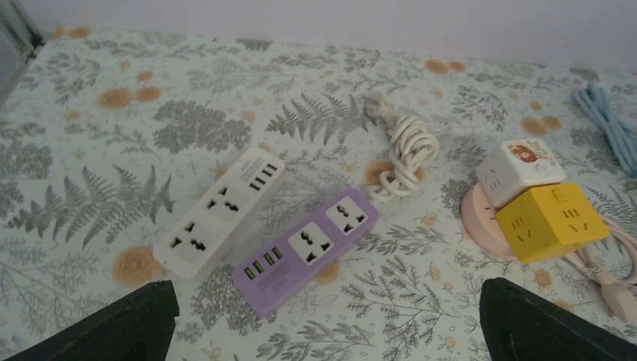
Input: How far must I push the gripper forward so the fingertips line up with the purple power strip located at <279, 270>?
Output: 164 millimeters
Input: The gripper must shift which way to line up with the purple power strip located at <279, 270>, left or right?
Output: Left
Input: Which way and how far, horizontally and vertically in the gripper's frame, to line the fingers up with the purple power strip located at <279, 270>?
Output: Left by 41 millimeters; down by 131 millimeters
